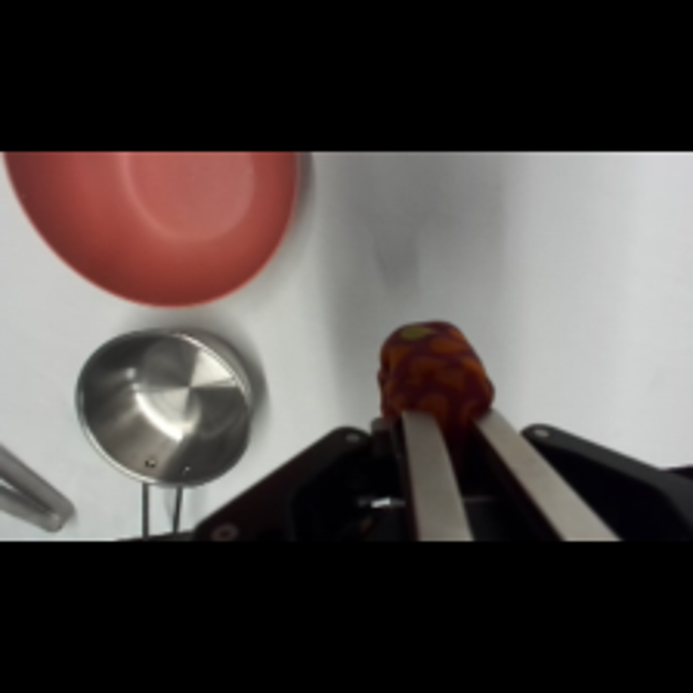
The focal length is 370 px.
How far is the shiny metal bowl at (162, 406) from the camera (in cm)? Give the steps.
Physical span ≈ 12.6 cm
Edges: (165, 332), (165, 484)
Span in the image = 484 - 332 = 152 px
Distance = focal length * physical span / span in the image = 370 * 12.6 / 152 = 30.7 cm
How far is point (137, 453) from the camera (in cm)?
31.3
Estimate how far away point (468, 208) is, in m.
0.28
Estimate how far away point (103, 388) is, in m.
0.30
